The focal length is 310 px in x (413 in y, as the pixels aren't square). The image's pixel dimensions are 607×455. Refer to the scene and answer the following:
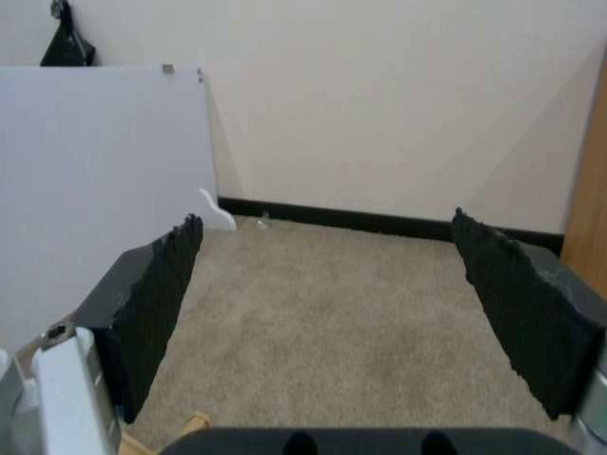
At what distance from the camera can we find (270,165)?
3.521ft

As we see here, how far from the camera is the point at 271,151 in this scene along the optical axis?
1.056 metres

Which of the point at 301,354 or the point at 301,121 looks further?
the point at 301,121

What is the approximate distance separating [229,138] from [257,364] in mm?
700

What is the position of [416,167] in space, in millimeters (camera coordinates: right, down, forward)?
(330, -126, 908)

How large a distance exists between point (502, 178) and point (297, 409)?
725mm

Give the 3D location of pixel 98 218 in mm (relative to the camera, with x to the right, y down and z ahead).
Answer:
(-493, -10, 730)

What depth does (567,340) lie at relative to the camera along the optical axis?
0.245 ft

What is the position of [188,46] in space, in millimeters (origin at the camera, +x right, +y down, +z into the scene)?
(-398, -457, 1053)

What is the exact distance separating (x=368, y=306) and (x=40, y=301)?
2.264ft

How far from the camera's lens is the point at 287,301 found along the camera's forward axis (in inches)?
28.63

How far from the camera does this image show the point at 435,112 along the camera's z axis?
85.0 centimetres

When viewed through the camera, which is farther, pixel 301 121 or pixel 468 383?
pixel 301 121

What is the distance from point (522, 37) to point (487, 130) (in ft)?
0.567

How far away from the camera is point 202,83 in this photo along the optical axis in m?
1.055

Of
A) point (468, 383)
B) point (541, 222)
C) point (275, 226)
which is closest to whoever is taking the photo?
point (468, 383)

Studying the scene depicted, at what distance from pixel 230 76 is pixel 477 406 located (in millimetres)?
956

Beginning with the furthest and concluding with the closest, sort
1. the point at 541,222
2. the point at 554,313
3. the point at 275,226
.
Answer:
the point at 275,226, the point at 541,222, the point at 554,313

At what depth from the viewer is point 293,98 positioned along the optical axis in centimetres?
97.7

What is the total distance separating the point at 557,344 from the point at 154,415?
561 mm

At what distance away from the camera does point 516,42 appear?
74.7cm

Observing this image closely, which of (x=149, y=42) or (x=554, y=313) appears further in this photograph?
(x=149, y=42)

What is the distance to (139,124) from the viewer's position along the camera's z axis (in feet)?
2.705
